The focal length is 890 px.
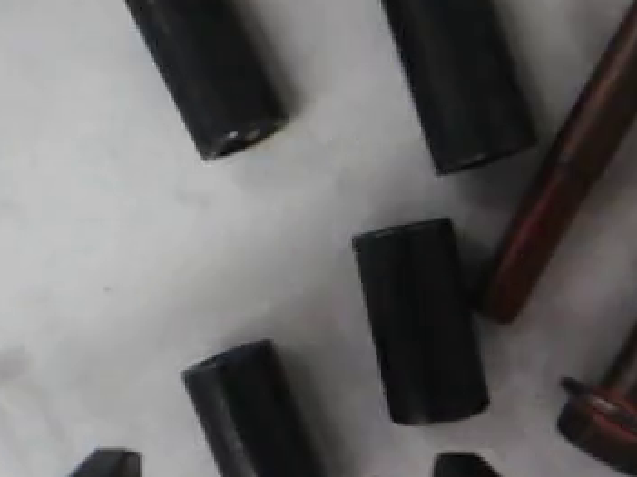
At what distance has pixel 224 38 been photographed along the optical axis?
0.163 meters

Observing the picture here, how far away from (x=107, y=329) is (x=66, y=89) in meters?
0.048

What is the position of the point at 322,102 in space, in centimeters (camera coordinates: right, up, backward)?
(0.1, 2.6, -17.0)

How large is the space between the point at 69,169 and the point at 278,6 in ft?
0.170

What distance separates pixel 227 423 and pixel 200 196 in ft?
0.146

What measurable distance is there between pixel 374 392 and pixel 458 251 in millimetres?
31

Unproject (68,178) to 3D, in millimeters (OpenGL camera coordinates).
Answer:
(-50, 12, -177)

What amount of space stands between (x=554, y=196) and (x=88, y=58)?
0.092 meters

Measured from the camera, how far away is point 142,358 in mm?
175

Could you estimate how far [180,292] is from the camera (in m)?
0.174

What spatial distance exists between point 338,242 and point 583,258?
0.044 metres

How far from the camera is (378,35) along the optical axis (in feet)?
0.556

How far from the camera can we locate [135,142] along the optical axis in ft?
0.574

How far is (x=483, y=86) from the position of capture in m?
0.153

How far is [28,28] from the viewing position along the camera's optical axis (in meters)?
0.178

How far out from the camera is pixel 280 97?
0.171 meters

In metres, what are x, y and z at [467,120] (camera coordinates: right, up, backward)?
(0.025, 0.020, -0.152)

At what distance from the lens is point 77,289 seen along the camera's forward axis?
0.579 ft
